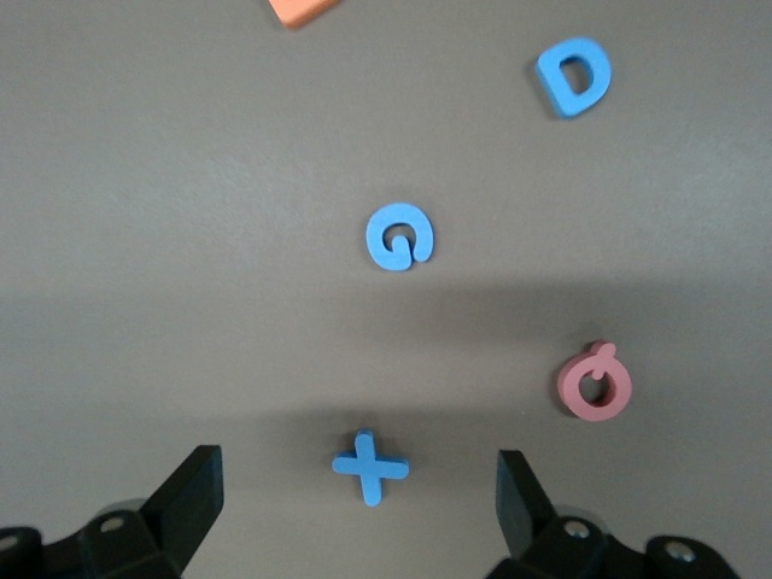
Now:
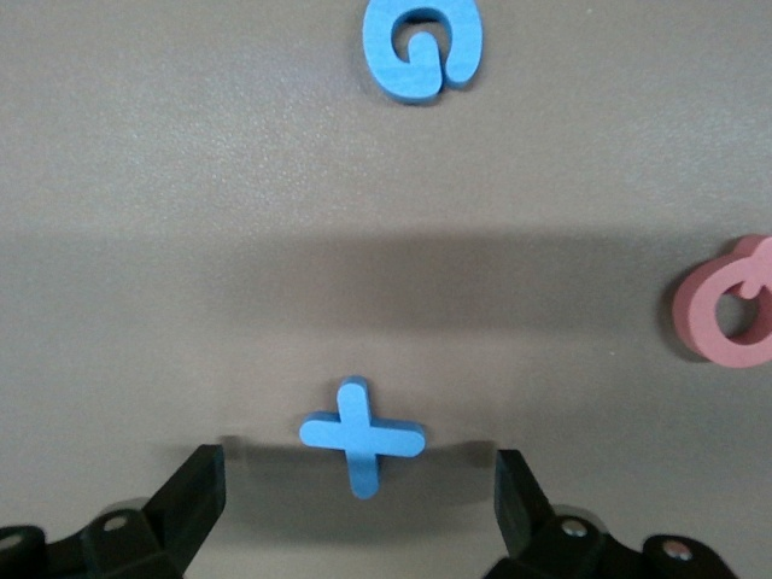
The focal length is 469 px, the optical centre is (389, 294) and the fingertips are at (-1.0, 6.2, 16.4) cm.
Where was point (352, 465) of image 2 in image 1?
[364, 484]
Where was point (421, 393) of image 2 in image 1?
[407, 439]
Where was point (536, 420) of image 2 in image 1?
[479, 455]
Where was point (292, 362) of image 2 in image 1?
[327, 420]
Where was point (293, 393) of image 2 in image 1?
[327, 440]
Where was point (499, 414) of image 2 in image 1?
[456, 452]
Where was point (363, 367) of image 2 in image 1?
[371, 423]
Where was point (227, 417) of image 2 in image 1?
[283, 453]
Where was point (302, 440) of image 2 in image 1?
[333, 469]
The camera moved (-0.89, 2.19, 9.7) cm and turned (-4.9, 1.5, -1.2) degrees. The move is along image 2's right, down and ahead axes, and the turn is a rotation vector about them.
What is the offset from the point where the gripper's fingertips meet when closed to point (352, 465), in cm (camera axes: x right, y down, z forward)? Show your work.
Same point in image 1: (364, 484)
Lens distortion: small
Without the rotation = (364, 484) rotated by (4.9, -1.5, 1.2) degrees = (349, 438)
Disparity in y = 438 - 465 = -27 px
Pixels from centre = 438 - 294 = 144 px
Depth = (focal length × move down - pixels from centre × move ahead) / disparity = (469 × 2.19 - 144 × 9.7) / (-27) = (1027.11 - 1396.8) / (-27) = -369.69 / (-27) = 13.7 cm
Right of the camera = (x - centre x) × depth / focal length = (352 - 389) × 13.7 / 469 = -1.1 cm
Down from the camera = (y - centre y) × depth / focal length = (465 - 294) × 13.7 / 469 = 5.0 cm
Offset = (right, down, depth) - fingertips = (-1.1, 5.0, 13.7) - (-1.0, 6.2, 16.4) = (-0.1, -1.2, -2.7) cm
Between the fingers? maybe
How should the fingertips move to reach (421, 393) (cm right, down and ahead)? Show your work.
Same point in image 1: (407, 439)
Lens distortion: small
Without the rotation = (407, 439) rotated by (4.9, -1.5, 1.2) degrees = (392, 396)
Disparity in x = 392 - 421 = -29 px
Pixels from centre = 392 - 389 = 3 px
Depth = (focal length × move right - pixels from centre × move ahead) / disparity = (469 × (-0.89) - 3 × 9.7) / (-29) = (-417.41 - 29.1) / (-29) = -446.51 / (-29) = 15.4 cm
Right of the camera = (x - centre x) × depth / focal length = (421 - 389) × 15.4 / 469 = 1.1 cm
Down from the camera = (y - centre y) × depth / focal length = (393 - 294) × 15.4 / 469 = 3.3 cm
Offset = (right, down, depth) - fingertips = (1.1, 3.3, 15.4) - (-1.0, 6.2, 16.4) = (2.1, -2.9, -1.0) cm
Between the fingers? no
